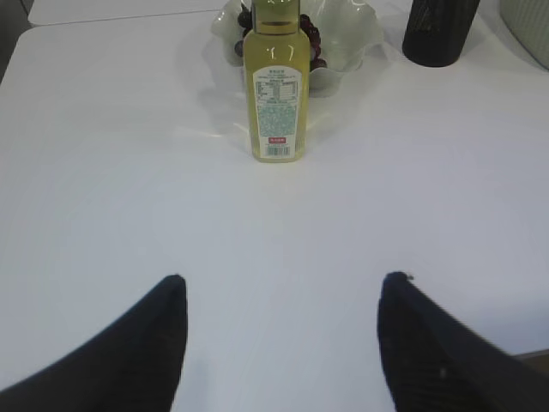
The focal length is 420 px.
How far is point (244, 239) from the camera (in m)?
0.403
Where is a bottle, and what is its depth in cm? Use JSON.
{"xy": [275, 86], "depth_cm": 38.4}
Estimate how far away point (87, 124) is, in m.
0.507
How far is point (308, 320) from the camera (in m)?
0.353
